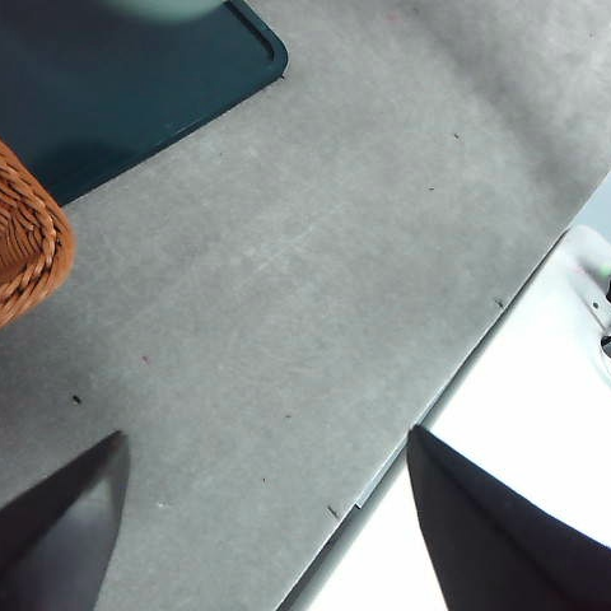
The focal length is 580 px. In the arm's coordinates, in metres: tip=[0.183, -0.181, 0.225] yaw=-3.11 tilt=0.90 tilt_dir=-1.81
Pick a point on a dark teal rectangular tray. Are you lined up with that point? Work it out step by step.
Dark teal rectangular tray: pixel (87, 85)
Spot straight below the gripper: (150, 548)
Offset right in the image: about -0.070 m
Offset up in the image: about 0.281 m
Image right, in the arm's axes = (cos(yaw), sin(yaw)) = (cos(-3.11), sin(-3.11)) = (-1.000, -0.032)
Image up, in the arm's axes = (-sin(yaw), cos(yaw)) = (0.032, -1.000)
Move = offset right * image right + offset up * image up = -0.070 * (-1.000, -0.032) + 0.281 * (0.032, -1.000) = (0.079, -0.279) m
New position = tip + move = (0.183, -0.181) + (0.079, -0.279) = (0.262, -0.460) m
Length of the move = sqrt(0.079^2 + (-0.279)^2) = 0.290 m
Lined up (within 0.02 m)? 0.290 >= 0.02, so no
